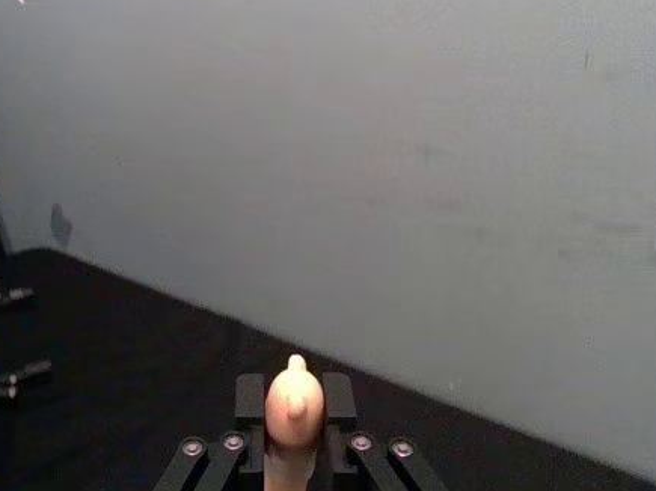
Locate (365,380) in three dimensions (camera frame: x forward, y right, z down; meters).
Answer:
(0.553, 0.033, 0.122)

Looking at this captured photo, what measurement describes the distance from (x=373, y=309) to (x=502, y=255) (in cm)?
13.9

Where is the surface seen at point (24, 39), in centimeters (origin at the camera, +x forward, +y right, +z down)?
(73.0, -40.0, -27.2)

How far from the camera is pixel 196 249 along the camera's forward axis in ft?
2.20

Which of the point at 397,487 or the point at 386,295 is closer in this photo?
the point at 397,487

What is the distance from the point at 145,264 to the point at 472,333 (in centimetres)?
43.8

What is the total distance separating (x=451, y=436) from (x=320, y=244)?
19.3 centimetres

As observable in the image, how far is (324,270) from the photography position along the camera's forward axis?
1.840 ft

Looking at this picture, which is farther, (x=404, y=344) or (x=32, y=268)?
(x=32, y=268)

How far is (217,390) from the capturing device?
55.1 centimetres

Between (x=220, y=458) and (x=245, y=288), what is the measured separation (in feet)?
1.70

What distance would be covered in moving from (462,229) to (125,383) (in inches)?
13.70

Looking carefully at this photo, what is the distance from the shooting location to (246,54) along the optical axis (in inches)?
20.35

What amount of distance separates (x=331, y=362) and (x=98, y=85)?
41.5 centimetres

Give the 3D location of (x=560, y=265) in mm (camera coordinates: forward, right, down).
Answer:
(426, 158, 13)

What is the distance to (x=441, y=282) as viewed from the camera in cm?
49.0

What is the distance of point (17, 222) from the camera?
0.95 m

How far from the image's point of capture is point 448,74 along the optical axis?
41.7cm

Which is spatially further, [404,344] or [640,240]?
[404,344]

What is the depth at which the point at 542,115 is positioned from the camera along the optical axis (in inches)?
15.41

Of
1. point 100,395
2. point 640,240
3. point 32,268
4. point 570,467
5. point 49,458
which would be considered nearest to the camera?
point 640,240

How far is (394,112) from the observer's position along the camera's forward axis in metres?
0.45

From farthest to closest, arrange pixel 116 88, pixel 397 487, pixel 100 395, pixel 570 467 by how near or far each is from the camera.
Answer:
pixel 116 88, pixel 100 395, pixel 570 467, pixel 397 487
